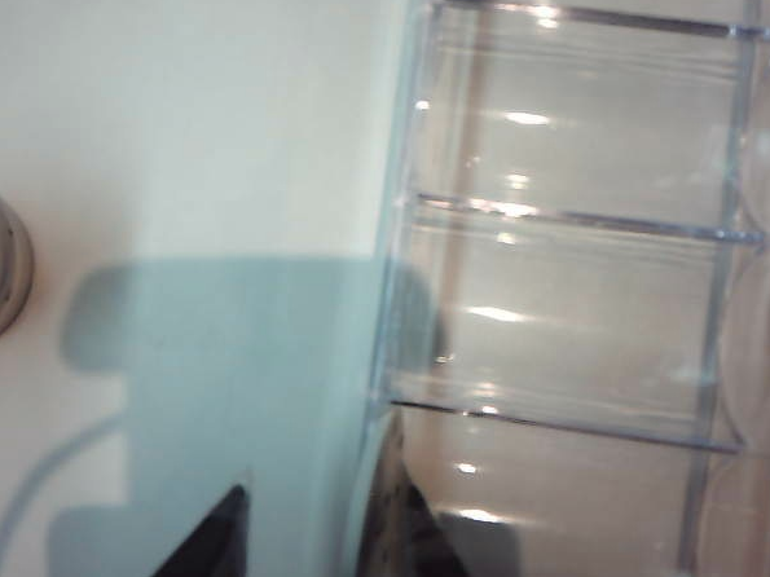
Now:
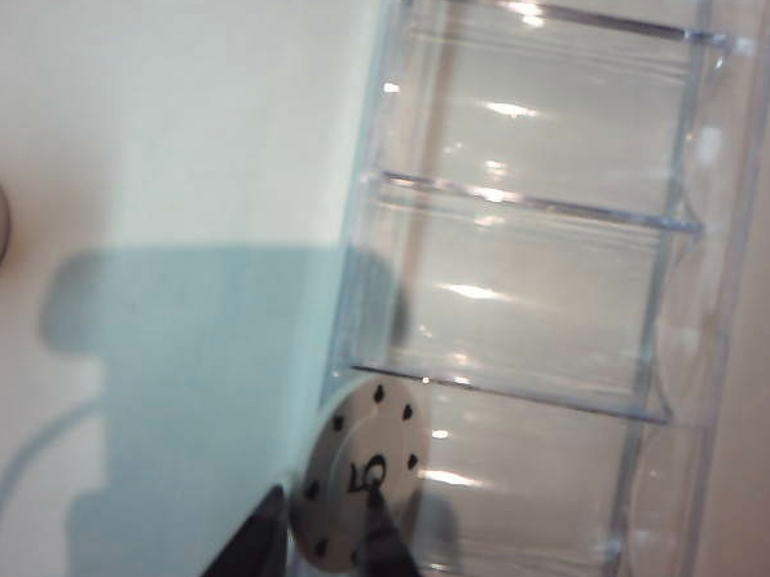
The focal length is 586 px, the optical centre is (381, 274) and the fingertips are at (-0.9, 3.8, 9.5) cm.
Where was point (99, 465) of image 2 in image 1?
[119, 484]
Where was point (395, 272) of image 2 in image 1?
[432, 297]
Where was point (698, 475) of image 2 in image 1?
out of view
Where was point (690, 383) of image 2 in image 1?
[761, 408]
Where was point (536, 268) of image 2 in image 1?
[583, 287]
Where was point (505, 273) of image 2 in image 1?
[550, 294]
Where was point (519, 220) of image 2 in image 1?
[562, 237]
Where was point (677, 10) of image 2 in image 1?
[722, 6]
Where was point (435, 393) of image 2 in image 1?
[479, 427]
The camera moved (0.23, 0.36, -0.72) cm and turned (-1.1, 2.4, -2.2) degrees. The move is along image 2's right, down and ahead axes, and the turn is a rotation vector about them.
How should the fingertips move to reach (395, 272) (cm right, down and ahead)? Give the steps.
Match in image 1: (432, 297)
Lens distortion: small
Corrected for the turn = (432, 297) rotated by (1.1, -2.4, 2.2) degrees = (407, 287)
Disparity in y = 287 - 272 = 15 px
Pixels from centre = 287 - 274 = 13 px
Depth = (focal length × move down - pixels from centre × move ahead) / disparity = (586 × 0.36 - 13 × (-0.72)) / 15 = (210.96 - (-9.36)) / 15 = 220.32 / 15 = 14.7 cm
Right of the camera = (x - centre x) × depth / focal length = (395 - 381) × 14.7 / 586 = 0.4 cm
Down from the camera = (y - centre y) × depth / focal length = (272 - 274) × 14.7 / 586 = -0.1 cm
From the fingertips = (right, down, depth) - fingertips = (0.4, -0.1, 14.7) - (-0.9, 3.8, 9.5) = (1.3, -3.9, 5.2) cm
Is that point where the fingertips would close? no
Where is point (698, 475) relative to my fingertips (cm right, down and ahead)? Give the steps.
Match in image 1: out of view, so can't triangulate
Depth ≈ 13.5 cm
Right of the camera = (x - centre x) × depth / focal length = (698 - 381) × 13.5 / 586 = 7.3 cm
Down from the camera = (y - centre y) × depth / focal length = (475 - 274) × 13.5 / 586 = 4.6 cm
From the fingertips = (right, down, depth) - fingertips = (7.3, 4.6, 13.5) - (-0.9, 3.8, 9.5) = (8.2, 0.8, 4.0) cm
Is that point where the fingertips would close? no
